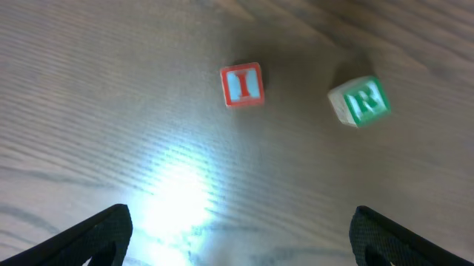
**Question:** Would the block @ <241, 76> go between two walls 1.8 in apart? Reply YES or NO.
**Answer:** YES

